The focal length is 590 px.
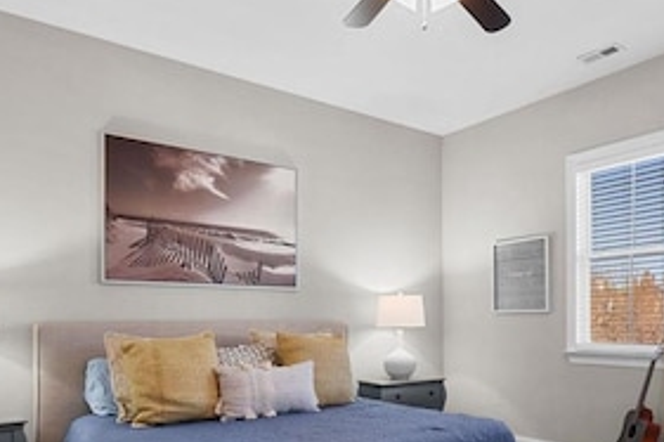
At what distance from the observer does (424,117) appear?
16.6 ft

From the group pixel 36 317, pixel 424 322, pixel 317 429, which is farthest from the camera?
pixel 424 322

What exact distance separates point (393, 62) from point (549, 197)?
4.91 ft

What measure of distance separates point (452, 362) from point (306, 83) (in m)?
2.54

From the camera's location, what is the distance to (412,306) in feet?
15.0

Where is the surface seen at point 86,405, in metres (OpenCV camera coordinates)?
(-1.37, 1.09, 3.62)

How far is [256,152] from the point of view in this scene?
450 centimetres

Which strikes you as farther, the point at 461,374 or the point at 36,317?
the point at 461,374

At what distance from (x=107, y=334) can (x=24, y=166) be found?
3.35 feet

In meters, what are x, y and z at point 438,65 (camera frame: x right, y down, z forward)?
(0.75, -1.00, 4.07)

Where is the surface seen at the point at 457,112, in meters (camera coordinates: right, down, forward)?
(1.06, -0.85, 4.90)

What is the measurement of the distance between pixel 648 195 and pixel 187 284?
10.2 ft

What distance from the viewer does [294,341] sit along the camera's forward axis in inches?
151

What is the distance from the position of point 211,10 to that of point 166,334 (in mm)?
1905

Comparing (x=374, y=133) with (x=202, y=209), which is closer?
(x=202, y=209)

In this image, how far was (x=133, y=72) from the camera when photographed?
13.7ft

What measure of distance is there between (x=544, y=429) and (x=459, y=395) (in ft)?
3.10

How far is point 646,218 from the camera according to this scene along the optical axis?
3.71 metres

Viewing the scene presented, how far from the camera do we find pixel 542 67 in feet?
13.1

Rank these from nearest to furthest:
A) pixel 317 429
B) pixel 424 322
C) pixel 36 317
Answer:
pixel 317 429 < pixel 36 317 < pixel 424 322

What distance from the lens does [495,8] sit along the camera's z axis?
2501 mm

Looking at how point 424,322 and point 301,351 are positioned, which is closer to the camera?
point 301,351

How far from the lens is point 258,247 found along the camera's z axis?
4.39 m
